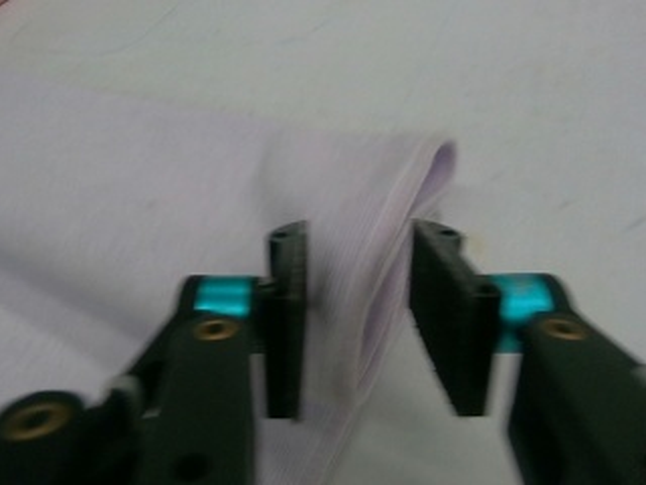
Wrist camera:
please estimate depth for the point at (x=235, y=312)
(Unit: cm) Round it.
About 7 centimeters.
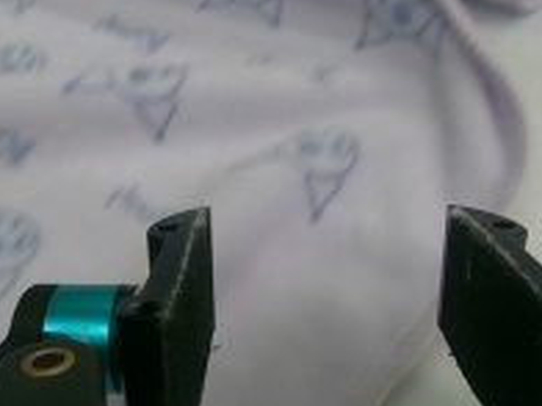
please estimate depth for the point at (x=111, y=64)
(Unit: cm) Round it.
About 18 centimeters.
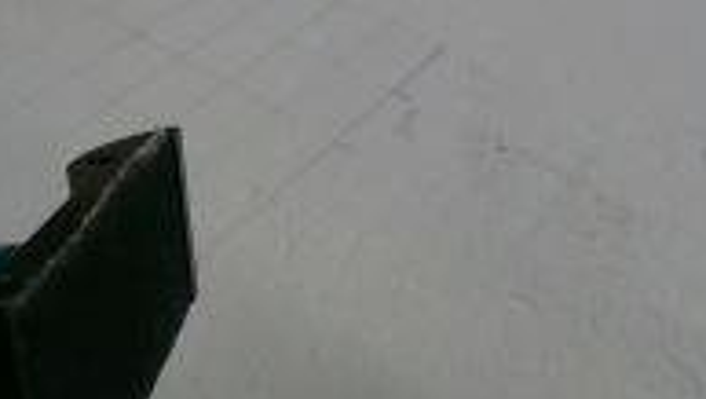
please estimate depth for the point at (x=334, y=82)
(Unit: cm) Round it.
About 22 centimeters.
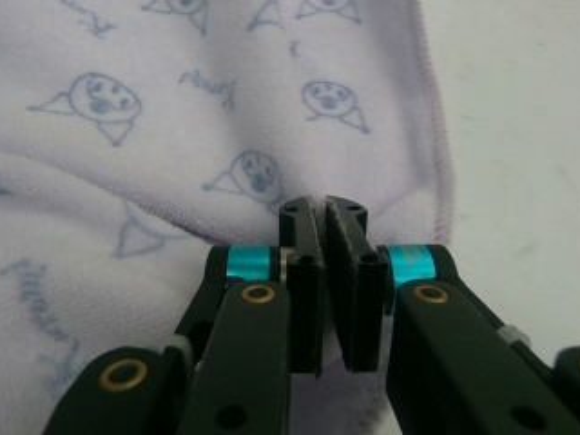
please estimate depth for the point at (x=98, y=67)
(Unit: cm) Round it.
About 14 centimeters.
